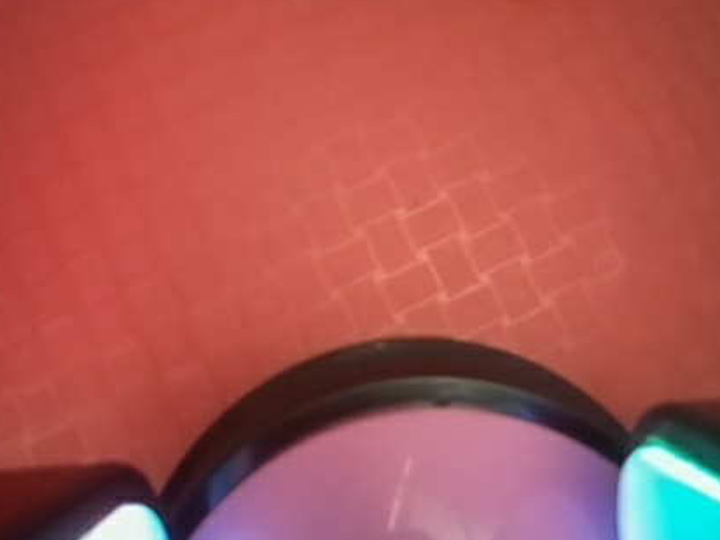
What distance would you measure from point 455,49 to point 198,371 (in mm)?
73

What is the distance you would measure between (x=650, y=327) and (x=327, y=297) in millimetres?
57

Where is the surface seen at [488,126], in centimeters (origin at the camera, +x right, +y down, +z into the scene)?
(2.3, -2.6, 10.3)

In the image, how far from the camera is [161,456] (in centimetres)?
9.5

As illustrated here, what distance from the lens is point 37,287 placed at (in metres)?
0.098

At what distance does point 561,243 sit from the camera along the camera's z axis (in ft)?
0.330

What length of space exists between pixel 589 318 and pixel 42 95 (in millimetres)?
104

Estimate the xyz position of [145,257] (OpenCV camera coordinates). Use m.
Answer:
(-0.036, -0.002, 0.099)

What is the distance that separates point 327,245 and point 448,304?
23mm

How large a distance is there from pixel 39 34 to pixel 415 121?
0.229 ft

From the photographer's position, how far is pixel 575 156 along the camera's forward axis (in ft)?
0.338

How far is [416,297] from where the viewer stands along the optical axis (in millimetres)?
99

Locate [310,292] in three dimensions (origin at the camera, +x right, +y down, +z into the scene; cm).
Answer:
(-0.9, 0.4, 9.9)

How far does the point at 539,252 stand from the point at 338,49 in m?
0.051

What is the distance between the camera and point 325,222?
101 mm

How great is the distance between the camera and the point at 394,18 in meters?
0.106

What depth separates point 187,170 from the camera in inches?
4.00

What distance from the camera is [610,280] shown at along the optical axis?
0.100 m
